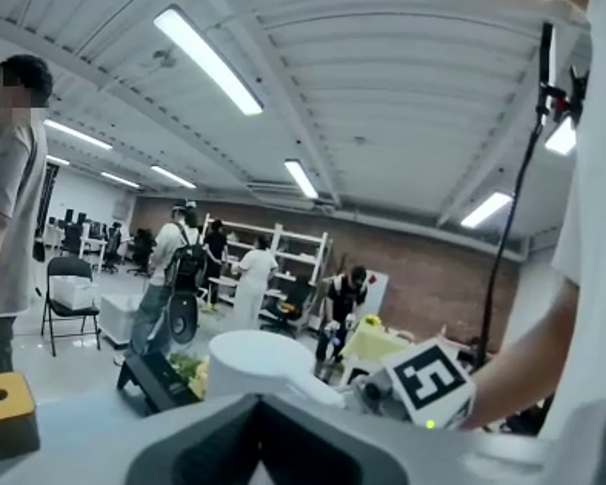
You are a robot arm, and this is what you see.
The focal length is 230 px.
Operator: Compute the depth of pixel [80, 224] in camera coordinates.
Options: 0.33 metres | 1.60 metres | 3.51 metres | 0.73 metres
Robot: 3.51 metres
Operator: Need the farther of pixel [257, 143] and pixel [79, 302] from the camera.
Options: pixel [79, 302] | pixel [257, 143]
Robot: pixel [257, 143]
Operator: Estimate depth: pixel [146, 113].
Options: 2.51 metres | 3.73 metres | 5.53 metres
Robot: 2.51 metres
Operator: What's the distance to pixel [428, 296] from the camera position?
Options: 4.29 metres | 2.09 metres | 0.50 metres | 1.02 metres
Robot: 4.29 metres
